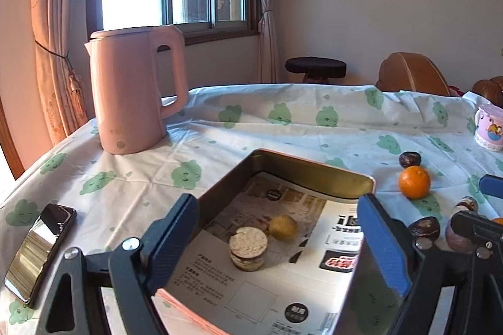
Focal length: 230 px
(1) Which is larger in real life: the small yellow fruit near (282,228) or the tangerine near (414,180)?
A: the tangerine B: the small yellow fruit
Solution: A
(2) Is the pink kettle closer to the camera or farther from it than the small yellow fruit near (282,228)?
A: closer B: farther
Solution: B
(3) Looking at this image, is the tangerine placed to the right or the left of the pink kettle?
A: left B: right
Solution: B
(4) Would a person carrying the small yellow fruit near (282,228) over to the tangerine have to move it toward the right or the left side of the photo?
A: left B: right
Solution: B
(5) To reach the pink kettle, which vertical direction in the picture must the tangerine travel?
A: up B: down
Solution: A
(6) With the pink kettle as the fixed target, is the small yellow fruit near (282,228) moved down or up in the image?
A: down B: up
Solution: B
